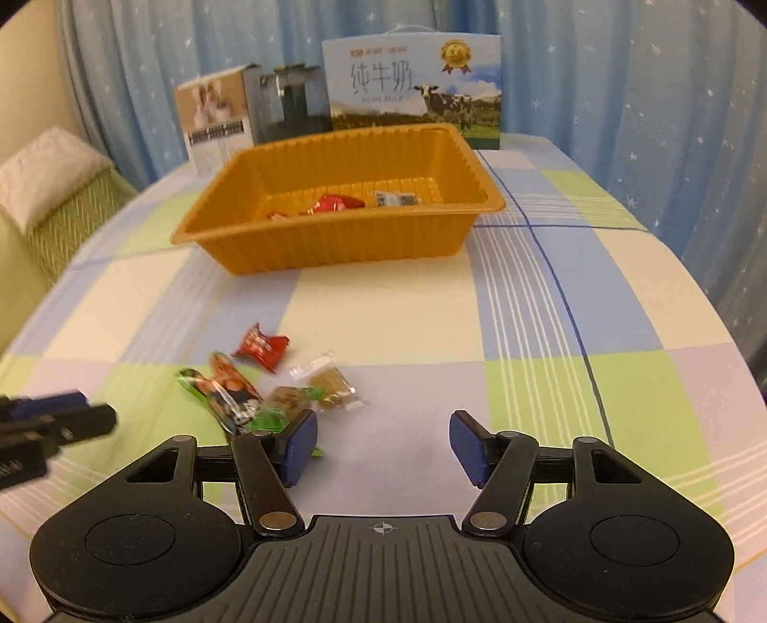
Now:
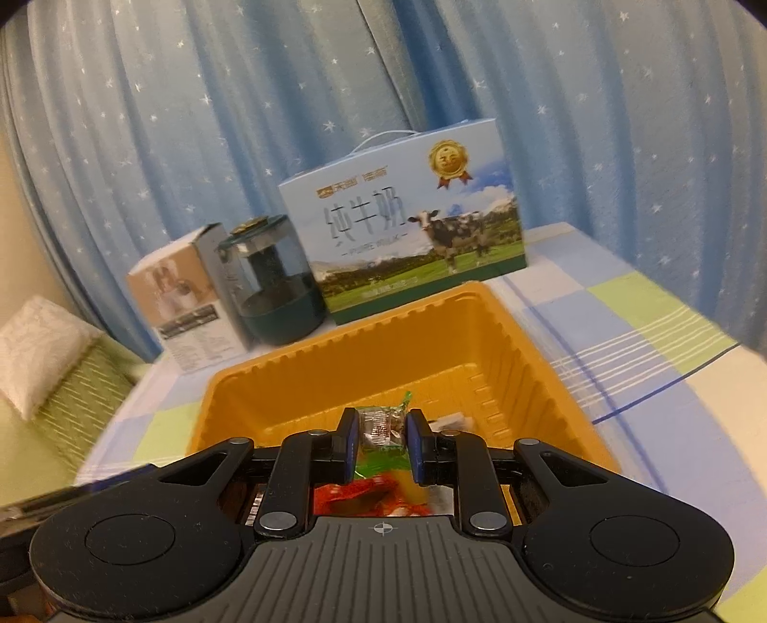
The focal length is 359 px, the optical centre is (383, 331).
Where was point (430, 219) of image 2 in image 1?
[430, 91]
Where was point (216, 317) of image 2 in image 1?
[241, 130]
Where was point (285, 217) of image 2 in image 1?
[318, 67]
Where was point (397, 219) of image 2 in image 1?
[405, 85]
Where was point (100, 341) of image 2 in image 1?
[108, 170]
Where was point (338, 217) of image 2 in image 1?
[360, 73]
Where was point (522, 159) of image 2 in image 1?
[523, 80]
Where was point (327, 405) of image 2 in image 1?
[319, 185]
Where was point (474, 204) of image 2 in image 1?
[467, 90]
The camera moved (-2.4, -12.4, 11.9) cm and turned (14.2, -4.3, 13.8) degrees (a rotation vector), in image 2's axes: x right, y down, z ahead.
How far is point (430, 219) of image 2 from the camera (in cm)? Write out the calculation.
Same point in image 1: (430, 91)
Lens distortion: too large to triangulate
Depth by eye ≈ 41.9 cm
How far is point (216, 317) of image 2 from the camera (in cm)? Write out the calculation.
Same point in image 1: (241, 130)
Lens distortion: too large to triangulate
Depth by eye ≈ 47.1 cm
